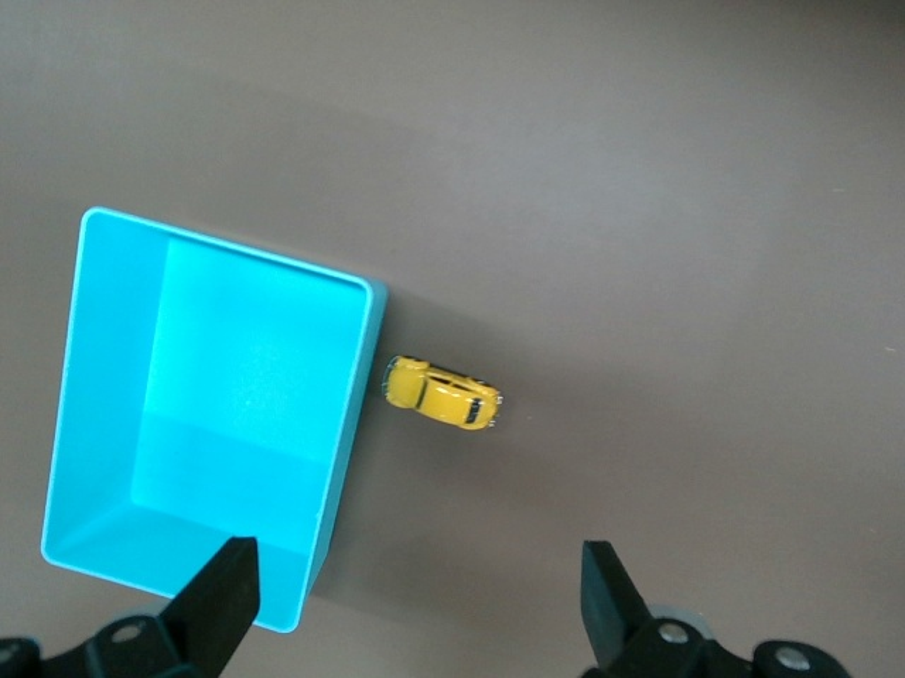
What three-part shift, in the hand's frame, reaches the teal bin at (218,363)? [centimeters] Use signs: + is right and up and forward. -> -23.0, +1.0, +38.6
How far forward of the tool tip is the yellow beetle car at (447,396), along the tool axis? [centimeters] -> 32.9
